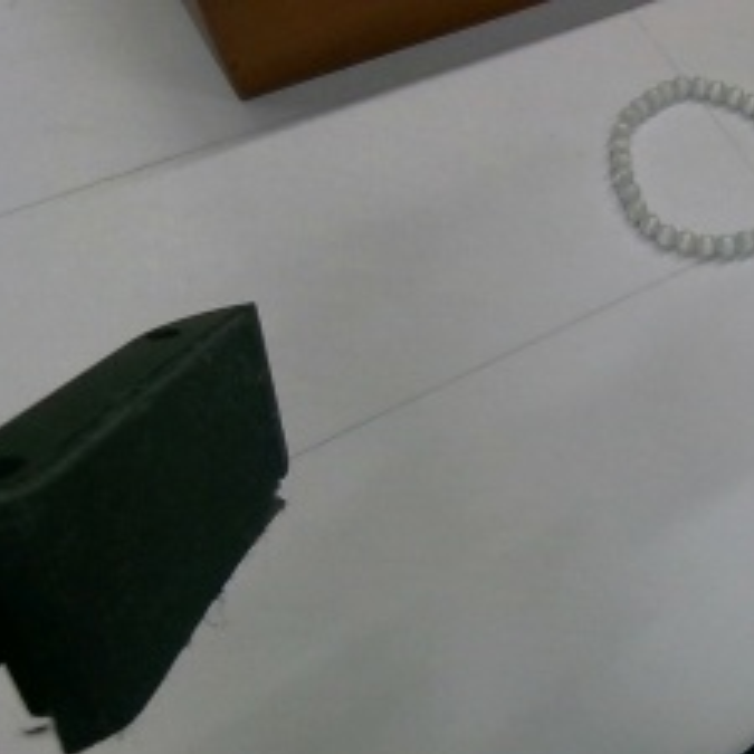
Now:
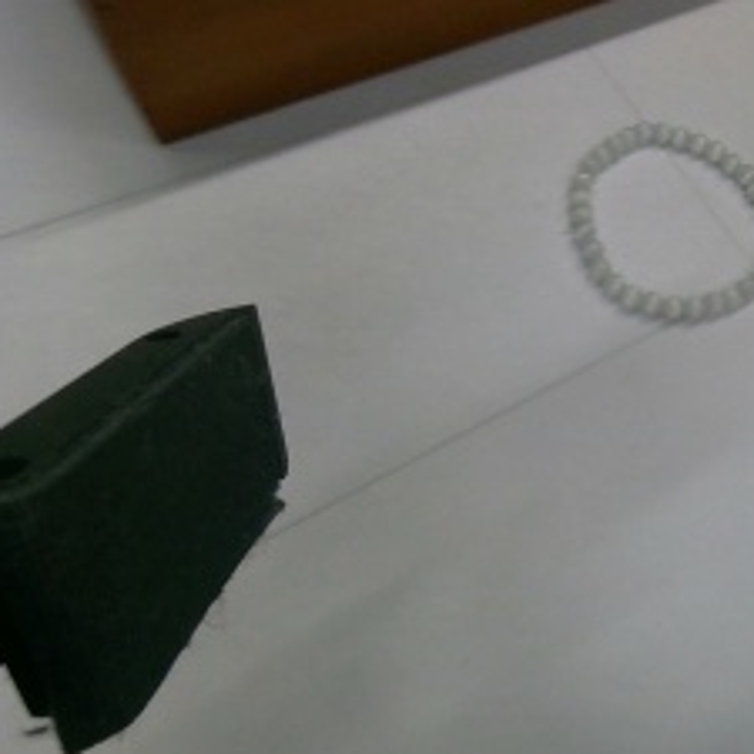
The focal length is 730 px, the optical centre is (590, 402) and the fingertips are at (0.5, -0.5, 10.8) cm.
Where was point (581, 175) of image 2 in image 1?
[621, 125]
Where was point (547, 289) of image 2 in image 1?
[587, 229]
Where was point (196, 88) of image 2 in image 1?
[272, 47]
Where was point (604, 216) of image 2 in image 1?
[643, 162]
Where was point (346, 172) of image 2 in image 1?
[404, 123]
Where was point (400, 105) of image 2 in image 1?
[455, 63]
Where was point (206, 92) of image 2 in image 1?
[280, 50]
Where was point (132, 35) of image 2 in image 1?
out of view
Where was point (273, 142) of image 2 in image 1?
[339, 97]
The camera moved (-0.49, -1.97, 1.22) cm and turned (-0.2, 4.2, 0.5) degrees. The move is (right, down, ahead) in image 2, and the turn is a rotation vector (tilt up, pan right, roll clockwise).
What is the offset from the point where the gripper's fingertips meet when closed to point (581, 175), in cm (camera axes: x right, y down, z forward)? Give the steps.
In image 1: (621, 125)
Lens distortion: small
With the camera's turn undone = (621, 125) rotated by (0.2, -4.2, -0.5) degrees = (565, 122)
Disparity in y = 122 − 175 = -53 px
Pixels from centre = 122 − 402 = -280 px
Depth = (focal length × move down − pixels from centre × move ahead) ÷ disparity = (730 × (-1.97) − (-280) × 1.22) ÷ (-53) = (-1438.1 − (-341.6)) ÷ (-53) = -1096.5 ÷ (-53) = 20.7 cm
Right of the camera = (x − centre x) × depth ÷ focal length = (581 − 590) × 20.7 ÷ 730 = -0.3 cm
Down from the camera = (y − centre y) × depth ÷ focal length = (175 − 402) × 20.7 ÷ 730 = -6.4 cm
Offset = (right, down, depth) − fingertips = (-0.3, -6.4, 20.7) − (0.5, -0.5, 10.8) = (-0.8, -5.9, 9.9) cm
Is that point where the fingertips would close? no
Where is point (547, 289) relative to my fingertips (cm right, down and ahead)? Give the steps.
In image 1: (587, 229)
Lens distortion: small
With the camera's turn undone = (587, 229) rotated by (0.2, -4.2, -0.5) degrees = (532, 226)
Disparity in y = 226 − 289 = -63 px
Pixels from centre = 226 − 402 = -176 px
Depth = (focal length × move down − pixels from centre × move ahead) ÷ disparity = (730 × (-1.97) − (-176) × 1.22) ÷ (-63) = (-1438.1 − (-214.72)) ÷ (-63) = -1223.38 ÷ (-63) = 19.4 cm
Right of the camera = (x − centre x) × depth ÷ focal length = (547 − 590) × 19.4 ÷ 730 = -1.1 cm
Down from the camera = (y − centre y) × depth ÷ focal length = (289 − 402) × 19.4 ÷ 730 = -3.0 cm
Offset = (right, down, depth) − fingertips = (-1.1, -3.0, 19.4) − (0.5, -0.5, 10.8) = (-1.6, -2.5, 8.6) cm
Is that point where the fingertips would close? no
